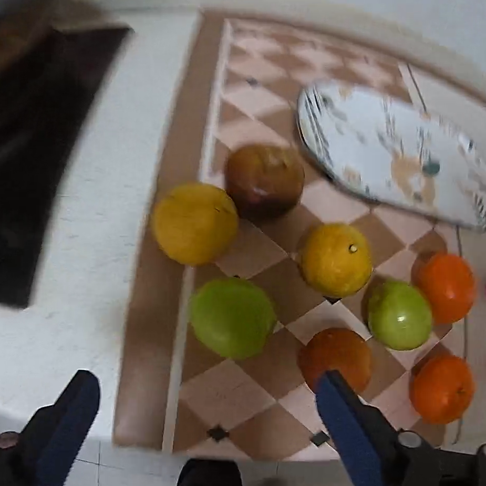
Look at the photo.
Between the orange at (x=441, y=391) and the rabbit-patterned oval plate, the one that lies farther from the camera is the rabbit-patterned oval plate.
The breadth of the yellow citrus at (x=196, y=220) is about 6.0 cm.
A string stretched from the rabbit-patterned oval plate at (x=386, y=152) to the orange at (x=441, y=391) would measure 24.9 cm.
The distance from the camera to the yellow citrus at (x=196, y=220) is 20.9 cm.
